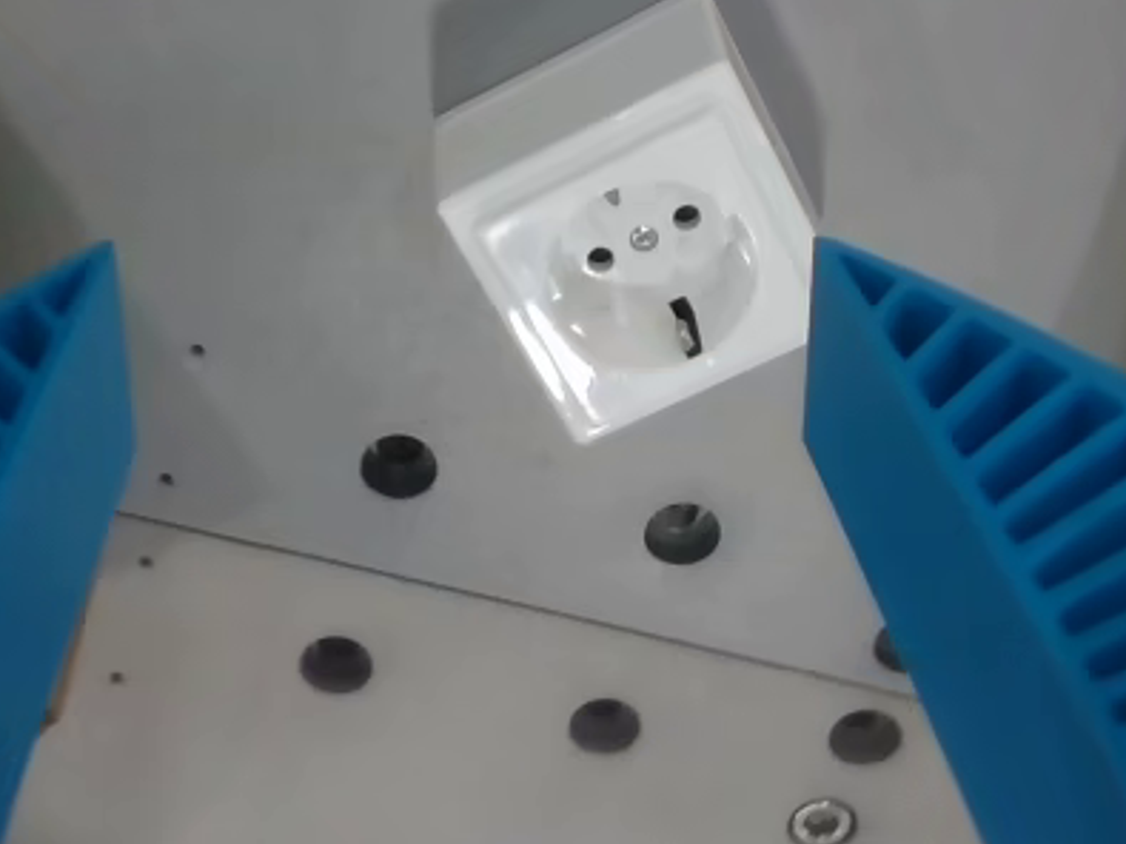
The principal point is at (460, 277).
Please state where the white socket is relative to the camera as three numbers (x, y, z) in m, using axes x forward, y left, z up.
(0.328, -0.030, 0.017)
